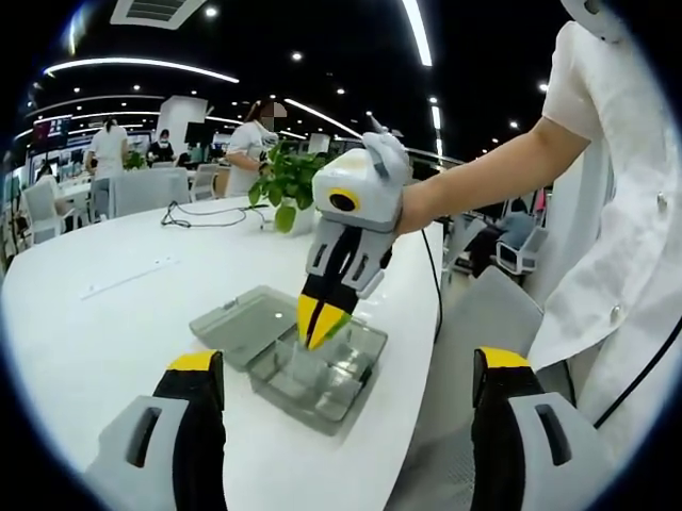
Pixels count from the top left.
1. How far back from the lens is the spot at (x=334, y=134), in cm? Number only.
513.1
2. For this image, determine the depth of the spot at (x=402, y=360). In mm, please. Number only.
311
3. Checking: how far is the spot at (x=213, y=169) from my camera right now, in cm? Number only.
240.6
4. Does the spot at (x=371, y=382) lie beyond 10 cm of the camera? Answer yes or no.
yes
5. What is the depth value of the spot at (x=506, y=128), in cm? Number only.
318.2
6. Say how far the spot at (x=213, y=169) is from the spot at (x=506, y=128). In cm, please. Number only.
528.6
